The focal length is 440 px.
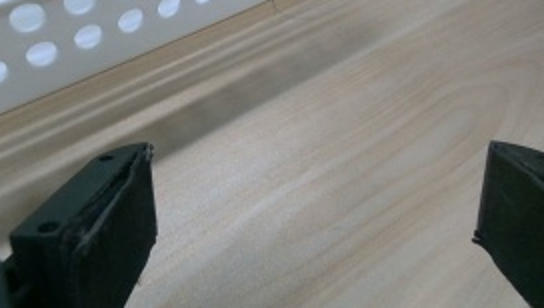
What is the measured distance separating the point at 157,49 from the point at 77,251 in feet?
0.393

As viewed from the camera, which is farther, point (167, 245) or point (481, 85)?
point (481, 85)

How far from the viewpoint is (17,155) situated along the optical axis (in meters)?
0.139

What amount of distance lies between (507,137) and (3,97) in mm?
187

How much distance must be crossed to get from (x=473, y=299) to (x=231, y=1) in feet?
0.458

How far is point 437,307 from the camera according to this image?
0.137 metres

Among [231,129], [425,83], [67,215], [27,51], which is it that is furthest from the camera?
[425,83]

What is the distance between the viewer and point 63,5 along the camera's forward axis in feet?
0.401

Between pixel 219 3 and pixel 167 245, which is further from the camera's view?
pixel 219 3

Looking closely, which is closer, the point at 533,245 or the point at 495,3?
the point at 533,245

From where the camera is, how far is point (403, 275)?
0.141m

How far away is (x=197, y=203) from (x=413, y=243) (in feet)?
0.240

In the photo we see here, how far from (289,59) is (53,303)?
0.136 metres

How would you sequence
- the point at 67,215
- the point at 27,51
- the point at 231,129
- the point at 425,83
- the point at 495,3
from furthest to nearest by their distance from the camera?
1. the point at 495,3
2. the point at 425,83
3. the point at 231,129
4. the point at 27,51
5. the point at 67,215

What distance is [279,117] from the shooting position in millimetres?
163

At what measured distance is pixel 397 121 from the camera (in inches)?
6.76

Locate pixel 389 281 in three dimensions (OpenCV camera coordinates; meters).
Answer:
(0.037, 0.040, 0.139)

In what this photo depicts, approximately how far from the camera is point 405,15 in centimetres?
20.5

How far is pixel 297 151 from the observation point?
6.19 inches

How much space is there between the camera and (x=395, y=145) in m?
0.166

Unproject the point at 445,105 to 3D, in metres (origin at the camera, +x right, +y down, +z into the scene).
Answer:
(0.073, -0.021, 0.181)

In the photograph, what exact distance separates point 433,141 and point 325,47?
2.36 inches

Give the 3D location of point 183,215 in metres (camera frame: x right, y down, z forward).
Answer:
(-0.028, 0.019, 0.138)
